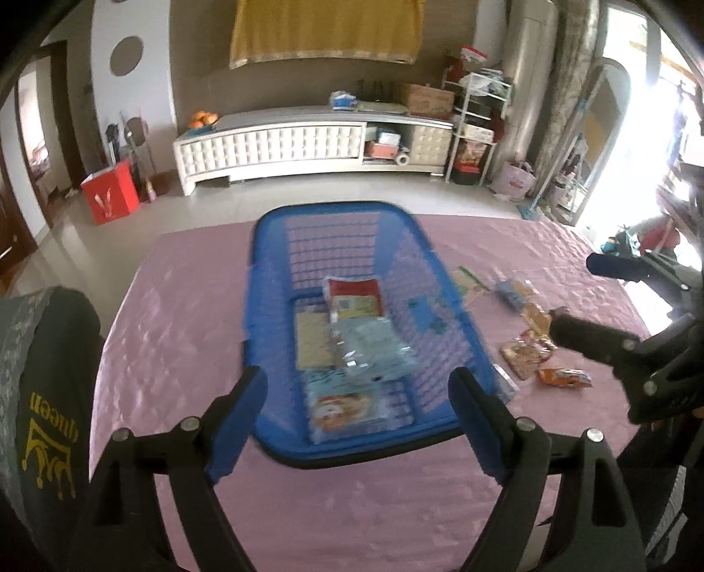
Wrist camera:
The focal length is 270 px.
farthest of the spot at [369, 358] and the spot at [151, 199] = The spot at [151, 199]
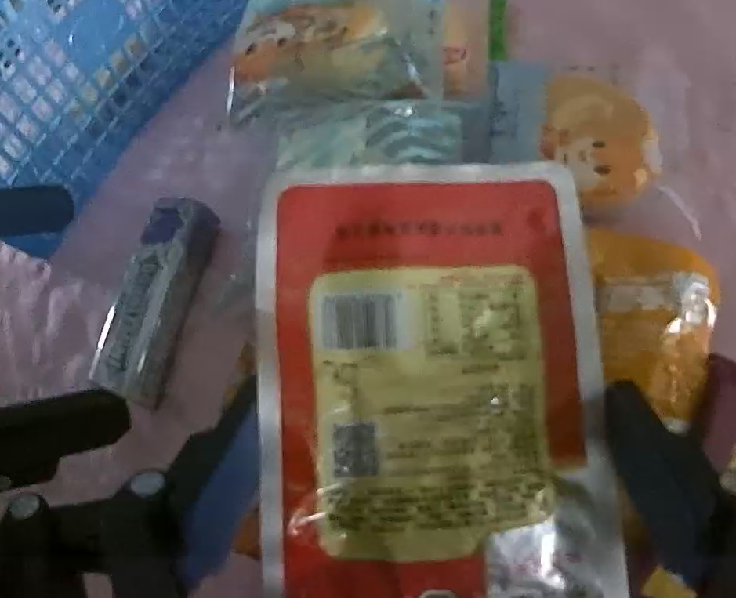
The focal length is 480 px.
farthest of the spot at [565, 585] and the spot at [99, 364] = The spot at [99, 364]
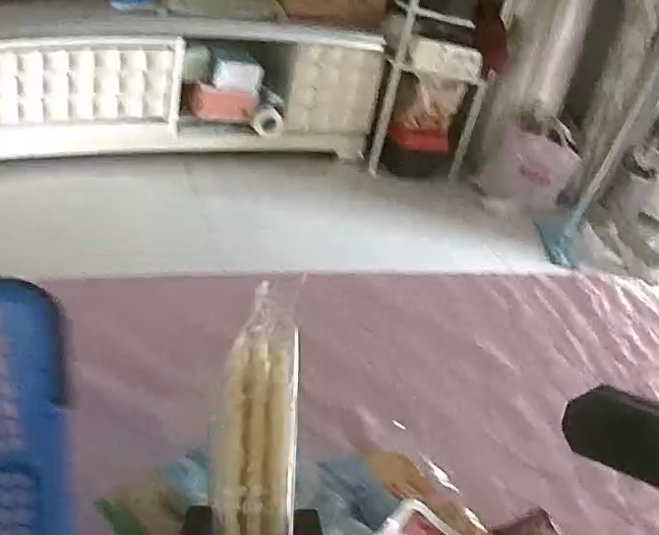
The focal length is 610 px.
farthest of the spot at [536, 280] and the spot at [13, 484] = The spot at [536, 280]
